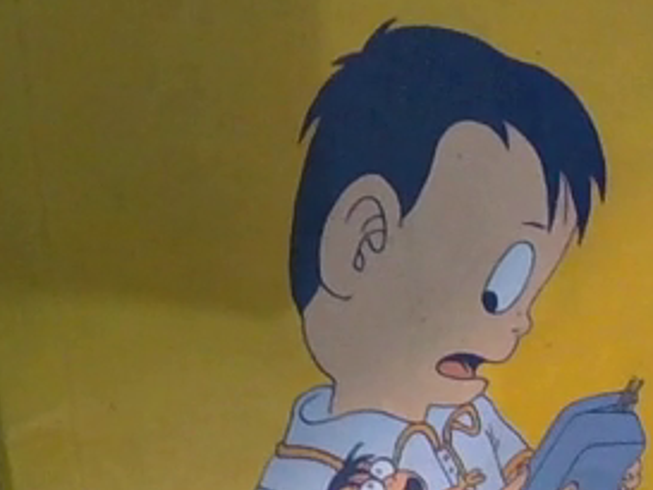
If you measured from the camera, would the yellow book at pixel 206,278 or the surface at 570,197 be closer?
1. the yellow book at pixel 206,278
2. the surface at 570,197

1

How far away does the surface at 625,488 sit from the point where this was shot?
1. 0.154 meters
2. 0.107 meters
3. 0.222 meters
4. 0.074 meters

1

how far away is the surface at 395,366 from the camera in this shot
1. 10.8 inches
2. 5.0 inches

2

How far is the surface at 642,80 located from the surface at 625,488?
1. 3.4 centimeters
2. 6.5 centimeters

2

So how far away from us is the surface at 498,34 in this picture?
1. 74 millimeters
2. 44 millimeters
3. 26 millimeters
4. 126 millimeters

4

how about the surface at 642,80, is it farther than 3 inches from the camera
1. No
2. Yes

2

